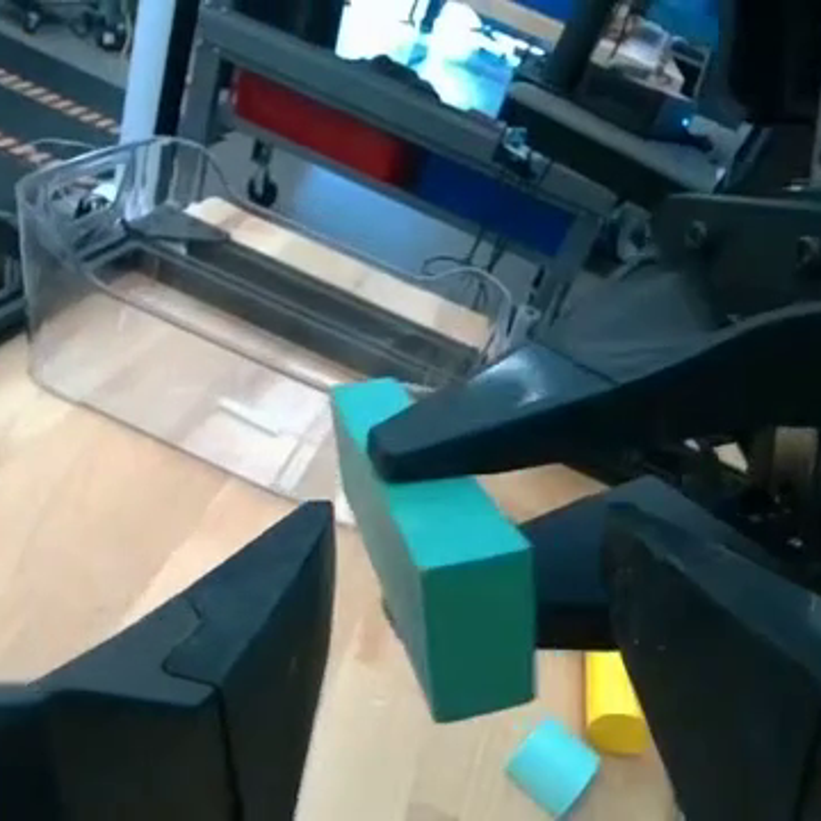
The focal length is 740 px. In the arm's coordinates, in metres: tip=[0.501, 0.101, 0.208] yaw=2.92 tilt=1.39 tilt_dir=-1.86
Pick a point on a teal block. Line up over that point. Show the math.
Teal block: at (439, 568)
Where the gripper would land: (464, 545)
Error right in the image: about -0.008 m
Error up in the image: about -0.017 m
Image right, in the arm's axes = (cos(yaw), sin(yaw)) = (cos(2.92), sin(2.92)) = (-0.976, 0.220)
Image up, in the arm's axes = (-sin(yaw), cos(yaw)) = (-0.220, -0.976)
Move = error right * image right + error up * image up = -0.008 * (-0.976, 0.220) + (-0.017) * (-0.220, -0.976) = (0.012, 0.015) m
New position = tip + move = (0.501, 0.101) + (0.012, 0.015) = (0.513, 0.116) m
Length of the move = sqrt(0.012^2 + 0.015^2) = 0.019 m
Lined up to begin with (within 0.02 m)? 0.019 < 0.02, so yes
